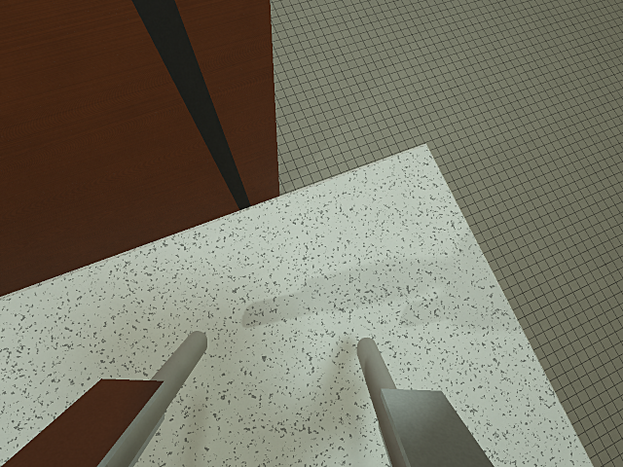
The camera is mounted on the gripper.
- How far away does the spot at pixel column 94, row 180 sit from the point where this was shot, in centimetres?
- Around 56.7 cm.
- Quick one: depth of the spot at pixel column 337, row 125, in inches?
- Maybe 47.1 in.
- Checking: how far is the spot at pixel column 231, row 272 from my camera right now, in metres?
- The spot at pixel column 231, row 272 sits about 0.142 m away.
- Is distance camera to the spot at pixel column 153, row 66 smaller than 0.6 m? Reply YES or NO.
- YES
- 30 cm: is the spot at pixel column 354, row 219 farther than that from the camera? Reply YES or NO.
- NO
